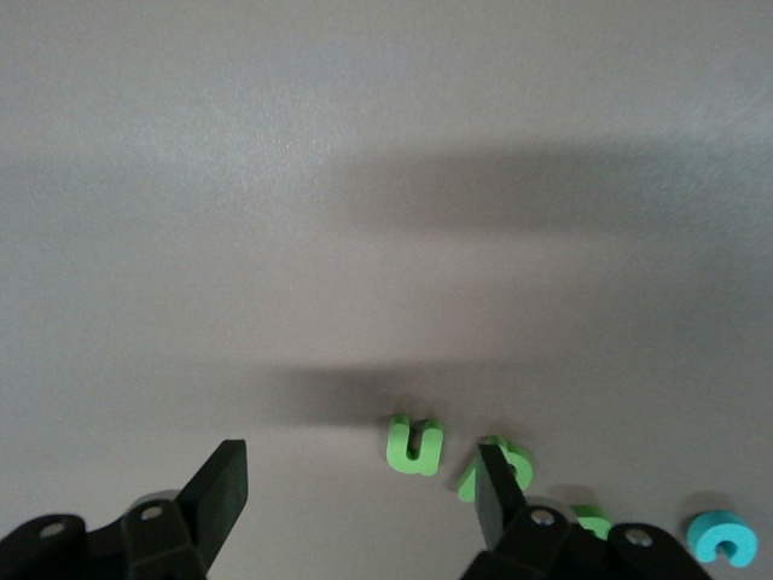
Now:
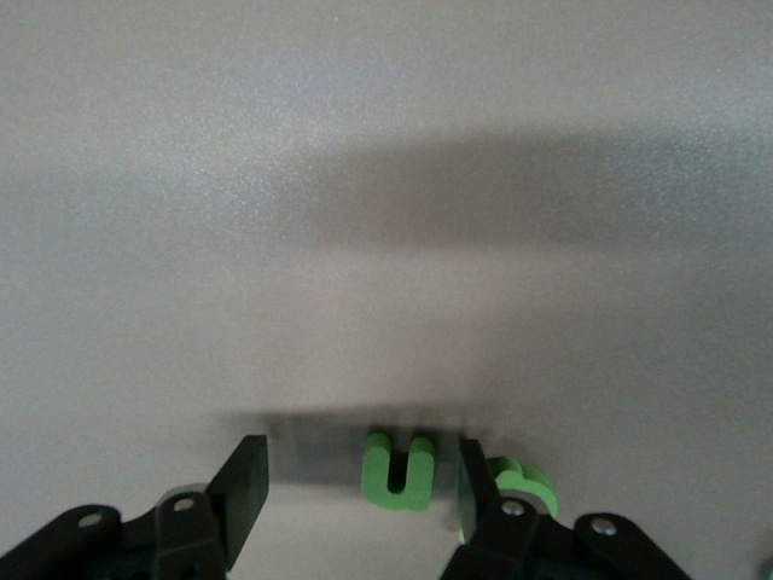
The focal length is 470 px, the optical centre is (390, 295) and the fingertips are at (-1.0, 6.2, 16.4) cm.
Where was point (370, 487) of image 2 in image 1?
[392, 455]
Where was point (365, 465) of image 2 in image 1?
[390, 437]
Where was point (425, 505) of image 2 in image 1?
[434, 470]
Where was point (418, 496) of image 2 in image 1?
[429, 462]
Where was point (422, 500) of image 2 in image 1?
[431, 466]
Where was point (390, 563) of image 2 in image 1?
[403, 514]
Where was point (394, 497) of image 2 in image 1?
[410, 462]
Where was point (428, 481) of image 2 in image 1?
[437, 451]
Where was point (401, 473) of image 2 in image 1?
[417, 443]
